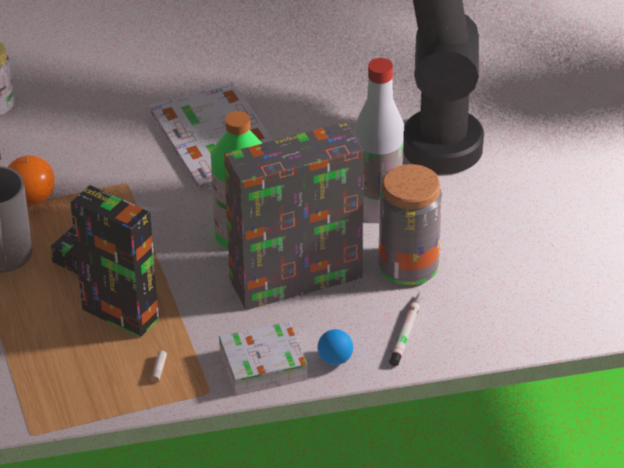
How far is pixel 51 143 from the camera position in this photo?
111.57 inches

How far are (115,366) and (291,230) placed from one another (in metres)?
0.264

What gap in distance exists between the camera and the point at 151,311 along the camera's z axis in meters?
2.560

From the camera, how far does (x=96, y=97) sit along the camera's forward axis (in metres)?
2.907

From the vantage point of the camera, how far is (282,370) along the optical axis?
248.6 centimetres

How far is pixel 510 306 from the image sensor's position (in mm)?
2599

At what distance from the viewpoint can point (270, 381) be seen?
2.492 m

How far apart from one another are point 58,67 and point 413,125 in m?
0.518

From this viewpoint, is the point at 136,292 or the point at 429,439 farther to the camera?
the point at 429,439

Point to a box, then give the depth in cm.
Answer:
[263, 358], 249.7 cm

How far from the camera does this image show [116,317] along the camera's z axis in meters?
2.564

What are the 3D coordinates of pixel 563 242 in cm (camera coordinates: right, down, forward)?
(31.7, 1.1, 268.2)

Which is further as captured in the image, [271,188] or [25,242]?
[25,242]

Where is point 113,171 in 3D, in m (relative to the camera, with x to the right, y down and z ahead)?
(-0.261, -0.082, 2.792)

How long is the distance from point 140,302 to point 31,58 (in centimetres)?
58.2

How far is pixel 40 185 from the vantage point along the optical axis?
2.706 meters

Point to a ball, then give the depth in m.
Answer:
[335, 347], 2.497 m

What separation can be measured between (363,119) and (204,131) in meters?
0.297

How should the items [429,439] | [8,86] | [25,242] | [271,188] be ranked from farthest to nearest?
[429,439]
[8,86]
[25,242]
[271,188]
